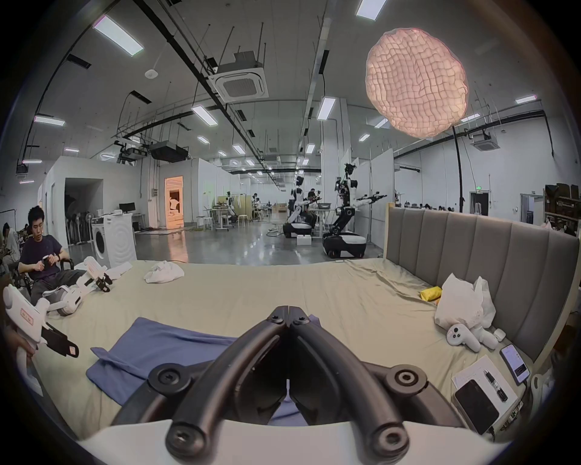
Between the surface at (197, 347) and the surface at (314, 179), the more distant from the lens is the surface at (314, 179).
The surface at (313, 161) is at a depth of 695 cm.
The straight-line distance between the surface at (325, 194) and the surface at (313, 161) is 222 cm.
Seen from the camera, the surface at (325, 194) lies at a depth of 561 cm.
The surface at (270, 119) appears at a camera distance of 591 cm.
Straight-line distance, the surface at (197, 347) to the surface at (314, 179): 731 cm.
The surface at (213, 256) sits 293 cm from the camera.
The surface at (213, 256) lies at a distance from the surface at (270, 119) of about 582 cm.
